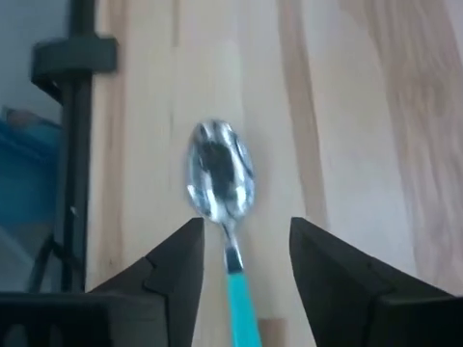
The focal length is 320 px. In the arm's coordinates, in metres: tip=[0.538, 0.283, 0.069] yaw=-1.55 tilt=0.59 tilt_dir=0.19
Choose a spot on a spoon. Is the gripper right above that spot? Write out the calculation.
Spoon: pixel (221, 173)
Going straight down, the gripper lands at: (249, 236)
Gap right in the image ≈ -0.015 m
Gap up in the image ≈ 0.033 m
Image right, in the arm's axes = (cos(yaw), sin(yaw)) = (cos(-1.55), sin(-1.55)) = (0.021, -1.000)
Image up, in the arm's axes = (-sin(yaw), cos(yaw)) = (1.000, 0.021)
Move = gap right · image right + gap up · image up = -0.015 · (0.021, -1.000) + 0.033 · (1.000, 0.021) = (0.033, 0.016) m
Target = tip + move = (0.538, 0.283) + (0.033, 0.016) = (0.571, 0.299) m
Distance to move = √(0.033² + 0.016²) = 0.037 m
Lined up (within 0.02 m)? 0.037 ≥ 0.02, so no
